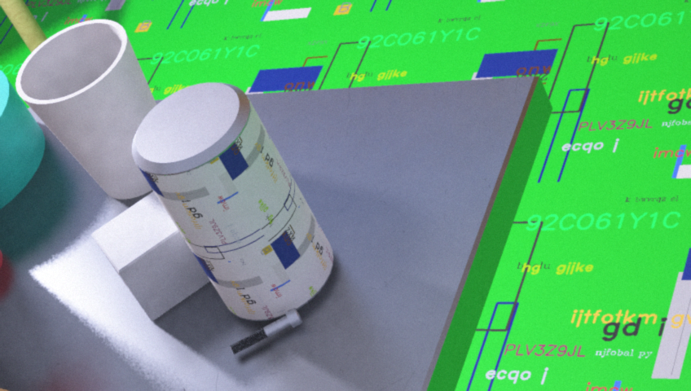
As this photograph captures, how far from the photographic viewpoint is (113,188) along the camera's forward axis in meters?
1.063

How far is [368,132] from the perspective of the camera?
1.026m

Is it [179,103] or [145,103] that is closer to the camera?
[179,103]

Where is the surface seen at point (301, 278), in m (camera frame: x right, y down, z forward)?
(-0.023, 0.044, 0.927)

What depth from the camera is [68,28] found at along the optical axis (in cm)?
105.4

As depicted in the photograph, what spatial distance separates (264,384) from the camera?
91.1 centimetres

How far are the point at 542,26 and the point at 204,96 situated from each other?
1323mm

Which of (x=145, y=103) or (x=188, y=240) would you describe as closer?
(x=188, y=240)

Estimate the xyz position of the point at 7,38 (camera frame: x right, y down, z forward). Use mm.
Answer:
(-510, -237, 2640)

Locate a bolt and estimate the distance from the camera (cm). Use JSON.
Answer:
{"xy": [268, 331], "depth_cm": 92.8}

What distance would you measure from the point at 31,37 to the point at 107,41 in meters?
1.283

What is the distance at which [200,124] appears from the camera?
0.881 metres

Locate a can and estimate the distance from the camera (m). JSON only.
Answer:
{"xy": [233, 200], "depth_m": 0.882}

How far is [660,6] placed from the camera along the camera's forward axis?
211.1 cm

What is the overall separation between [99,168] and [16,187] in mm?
92

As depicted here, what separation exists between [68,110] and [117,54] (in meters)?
0.065

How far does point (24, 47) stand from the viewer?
102.52 inches

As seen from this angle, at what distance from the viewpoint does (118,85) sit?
1013mm
